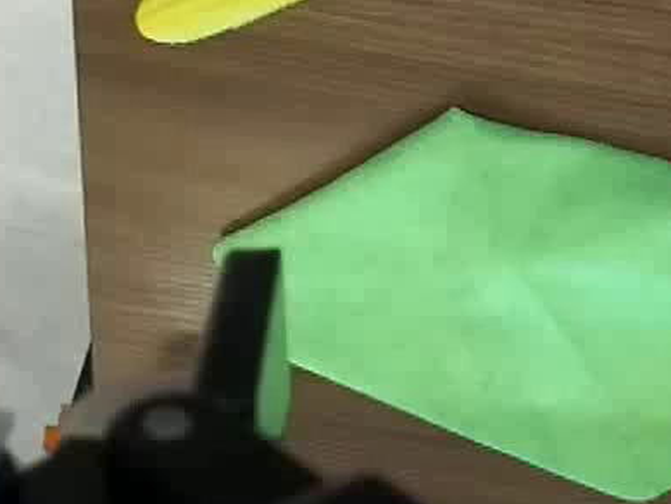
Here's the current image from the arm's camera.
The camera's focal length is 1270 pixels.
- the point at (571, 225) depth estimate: 0.59 m
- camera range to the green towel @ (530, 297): 0.62 m
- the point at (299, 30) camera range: 0.58 m
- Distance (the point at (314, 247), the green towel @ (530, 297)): 0.11 m
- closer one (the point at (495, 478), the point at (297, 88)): the point at (297, 88)
